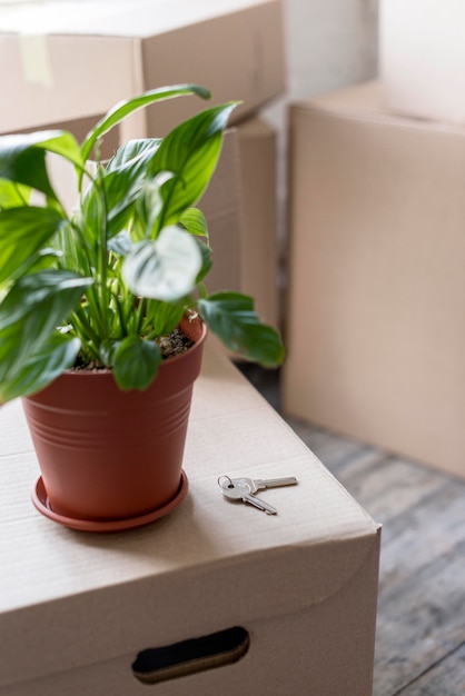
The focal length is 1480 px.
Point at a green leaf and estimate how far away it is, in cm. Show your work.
Pixel: (136, 106)
Opposite edges: (82, 142), (199, 85)
Size in the image = sqrt((199 - 82)^2 + (142 - 85)^2) = 130 px
True size: about 10.0 cm
Depth = focal length * true size / size in the image = 1480 * 10.0 / 130 = 113.8 cm
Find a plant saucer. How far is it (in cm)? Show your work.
Pixel: (105, 524)
Opposite edges: (39, 511), (182, 499)
Size in the image = sqrt((182 - 39)^2 + (511 - 499)^2) = 144 px
True size: about 11.6 cm
Depth = focal length * true size / size in the image = 1480 * 11.6 / 144 = 119.2 cm
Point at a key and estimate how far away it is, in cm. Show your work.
Pixel: (266, 483)
Opposite edges: (233, 483), (297, 481)
Size in the image = sqrt((297 - 233)^2 + (483 - 481)^2) = 64 px
True size: about 5.4 cm
Depth = focal length * true size / size in the image = 1480 * 5.4 / 64 = 124.9 cm
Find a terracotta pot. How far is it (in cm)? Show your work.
Pixel: (115, 439)
Opposite edges: (37, 506), (206, 332)
Size in the image = sqrt((206 - 37)^2 + (506 - 332)^2) = 243 px
True size: about 18.8 cm
Depth = focal length * true size / size in the image = 1480 * 18.8 / 243 = 114.5 cm
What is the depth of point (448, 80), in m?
1.634
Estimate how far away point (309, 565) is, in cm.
118.3
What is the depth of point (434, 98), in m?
1.659
